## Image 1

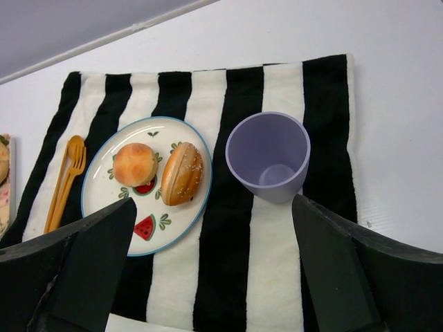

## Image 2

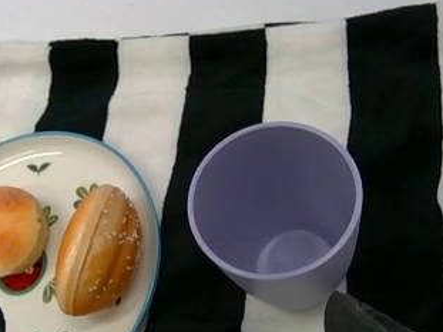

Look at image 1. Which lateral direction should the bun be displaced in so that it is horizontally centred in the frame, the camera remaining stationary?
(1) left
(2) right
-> 2
